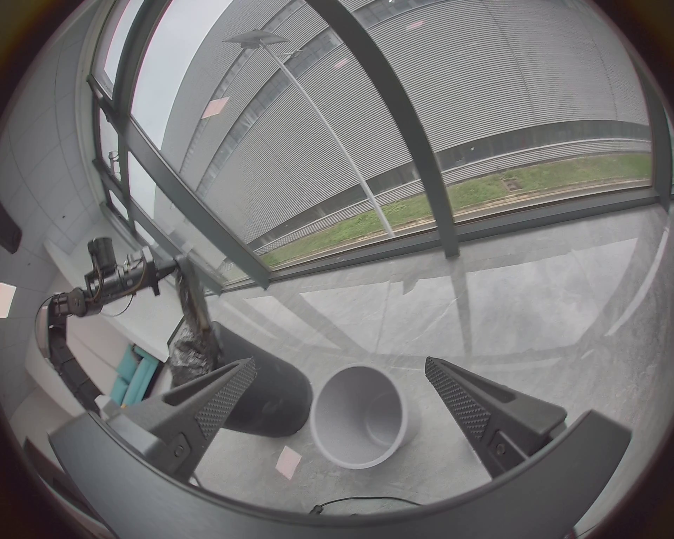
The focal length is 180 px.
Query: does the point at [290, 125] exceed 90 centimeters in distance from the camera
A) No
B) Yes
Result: A
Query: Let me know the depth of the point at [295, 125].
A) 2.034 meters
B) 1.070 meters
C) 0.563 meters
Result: C
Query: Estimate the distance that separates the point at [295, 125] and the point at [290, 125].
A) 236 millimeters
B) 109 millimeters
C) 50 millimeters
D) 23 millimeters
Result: D
